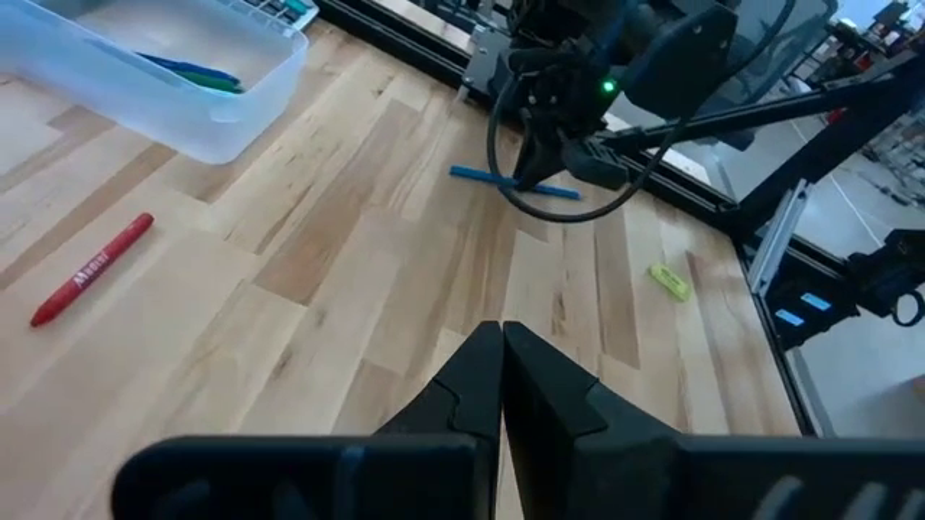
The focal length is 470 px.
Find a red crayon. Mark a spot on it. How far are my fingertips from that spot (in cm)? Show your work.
Where the fingertips would meet: pixel (508, 345), depth ≈ 11.0 cm
Red crayon: pixel (91, 270), depth ≈ 24.8 cm
Forward = object depth - fingertip depth = 24.8 - 11.0 = 13.8 cm
Right of the fingertips ≈ -21.0 cm
Down from the fingertips ≈ -1.5 cm
Total distance = √(forward² + right² + down²) = √(13.8² + (-21.0)² + (-1.5)²) = 25.2 cm
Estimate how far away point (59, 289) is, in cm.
23.6
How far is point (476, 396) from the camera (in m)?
0.07
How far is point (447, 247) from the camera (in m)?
0.39
